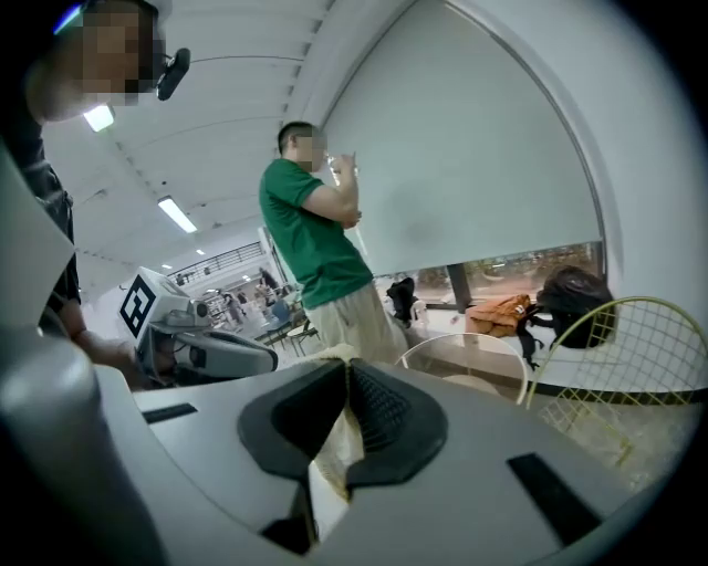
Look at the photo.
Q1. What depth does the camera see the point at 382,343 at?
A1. 0.71 meters

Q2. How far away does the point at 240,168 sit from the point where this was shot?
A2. 2.00 meters

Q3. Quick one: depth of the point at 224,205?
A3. 2.59 meters

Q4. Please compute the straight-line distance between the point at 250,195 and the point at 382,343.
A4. 3.48 meters

